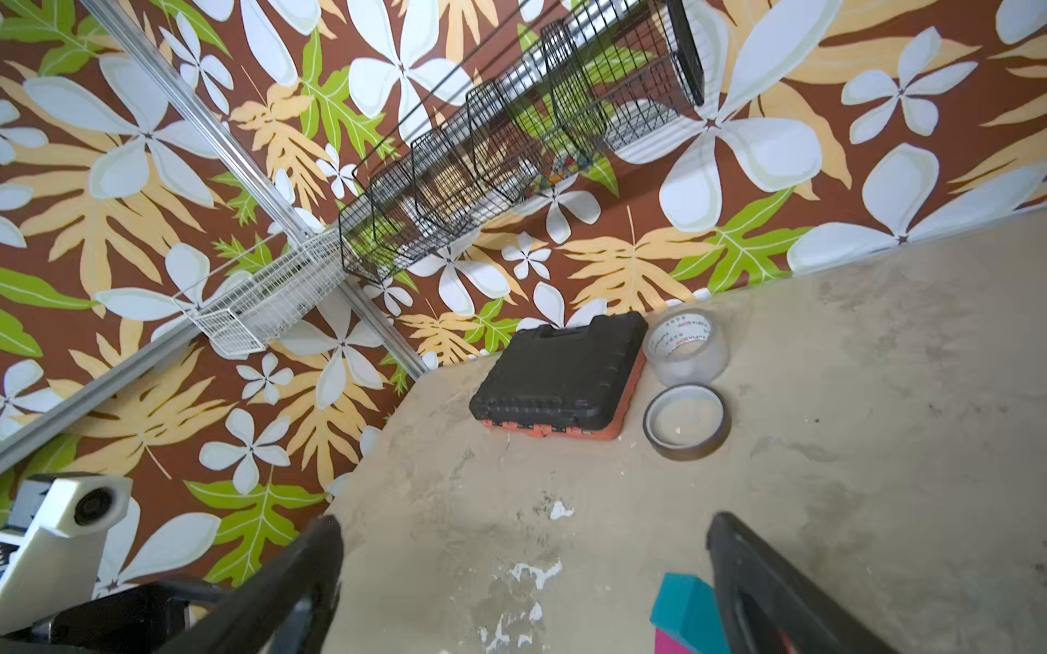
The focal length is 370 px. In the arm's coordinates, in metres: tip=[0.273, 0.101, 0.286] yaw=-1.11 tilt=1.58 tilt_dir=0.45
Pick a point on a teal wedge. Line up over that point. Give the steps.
Teal wedge: at (682, 615)
Spot straight below the gripper: below the image
Gap right in the image ≈ 0.002 m
Gap up in the image ≈ 0.056 m
Image right, in the arm's axes = (cos(yaw), sin(yaw)) = (cos(-1.11), sin(-1.11)) = (0.445, -0.896)
Image up, in the arm's axes = (-sin(yaw), cos(yaw)) = (0.896, 0.445)
Move = gap right * image right + gap up * image up = 0.002 * (0.445, -0.896) + 0.056 * (0.896, 0.445) = (0.051, 0.023) m
New position = tip + move = (0.273, 0.101) + (0.051, 0.023) = (0.324, 0.124) m
Distance to move = sqrt(0.051^2 + 0.023^2) = 0.056 m
Lined up before the move (within 0.02 m)? 0.056 >= 0.02, so no
